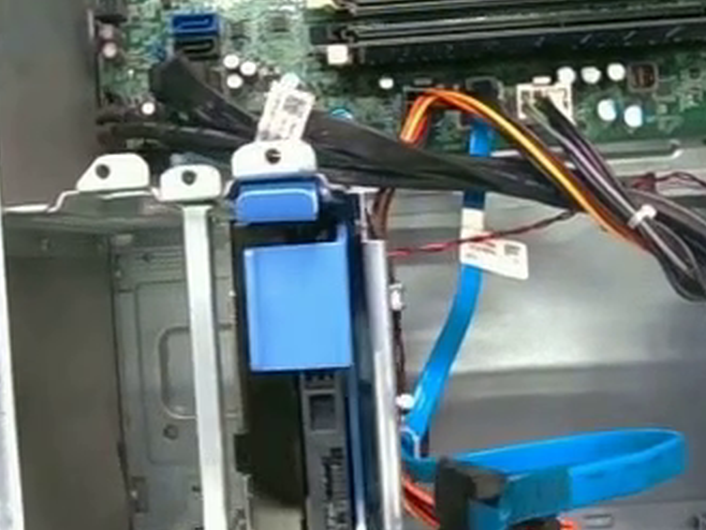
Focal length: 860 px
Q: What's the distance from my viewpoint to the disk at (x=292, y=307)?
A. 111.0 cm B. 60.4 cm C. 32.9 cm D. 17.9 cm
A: D
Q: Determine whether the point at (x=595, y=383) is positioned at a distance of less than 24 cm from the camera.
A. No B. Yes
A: A
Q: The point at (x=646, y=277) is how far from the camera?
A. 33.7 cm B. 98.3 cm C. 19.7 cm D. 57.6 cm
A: A
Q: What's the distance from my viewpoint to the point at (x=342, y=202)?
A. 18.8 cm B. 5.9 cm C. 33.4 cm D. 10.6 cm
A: A
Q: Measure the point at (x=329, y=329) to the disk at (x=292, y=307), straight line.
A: 0.9 cm
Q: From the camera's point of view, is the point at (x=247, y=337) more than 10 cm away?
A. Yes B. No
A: A
